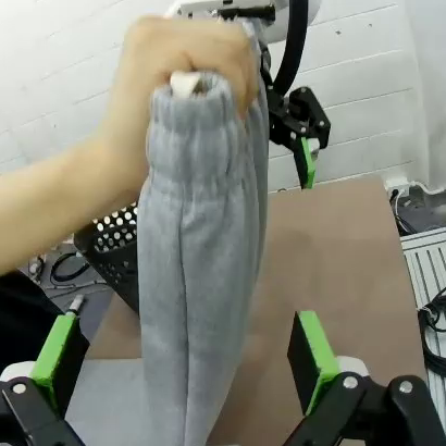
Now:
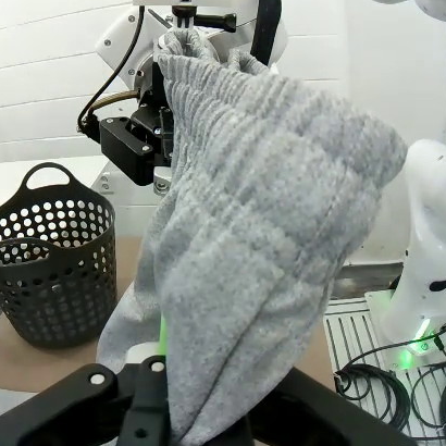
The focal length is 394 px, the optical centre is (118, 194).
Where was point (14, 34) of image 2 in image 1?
[77, 30]
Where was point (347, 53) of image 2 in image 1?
out of view
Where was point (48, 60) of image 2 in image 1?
[116, 47]
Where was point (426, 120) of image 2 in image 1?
out of view
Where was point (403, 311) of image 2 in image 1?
out of view
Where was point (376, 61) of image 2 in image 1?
out of view
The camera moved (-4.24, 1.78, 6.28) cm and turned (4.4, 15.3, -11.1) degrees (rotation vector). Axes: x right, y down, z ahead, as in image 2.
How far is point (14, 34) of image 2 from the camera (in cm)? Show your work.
In image 1: (77, 30)
Lens distortion: too large to triangulate
Depth by eye ≈ 167.8 cm
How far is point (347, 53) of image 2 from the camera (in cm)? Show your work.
In image 1: out of view, so can't triangulate
Depth by eye ≈ 139.7 cm
